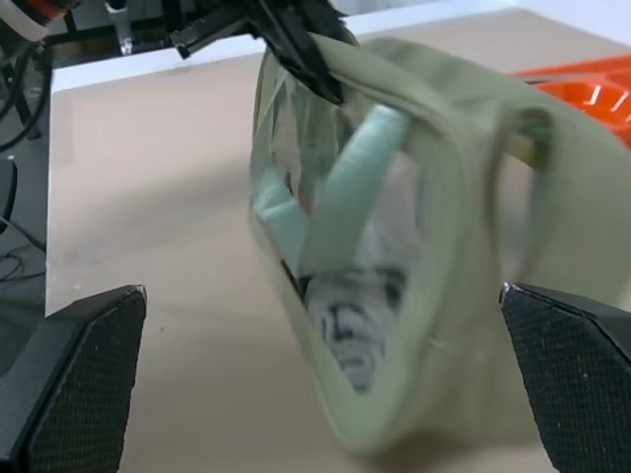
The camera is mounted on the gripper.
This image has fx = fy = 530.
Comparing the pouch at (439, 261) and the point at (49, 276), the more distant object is the point at (49, 276).
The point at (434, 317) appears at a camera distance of 0.206 meters.
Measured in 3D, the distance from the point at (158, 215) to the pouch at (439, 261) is 0.316 meters.
